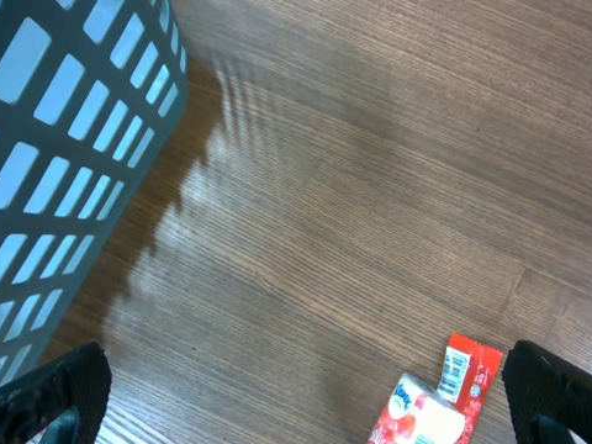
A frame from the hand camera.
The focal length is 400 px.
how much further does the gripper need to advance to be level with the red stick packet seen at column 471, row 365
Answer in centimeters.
12.9 cm
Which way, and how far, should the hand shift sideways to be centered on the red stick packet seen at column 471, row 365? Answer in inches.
Right 4.3 in
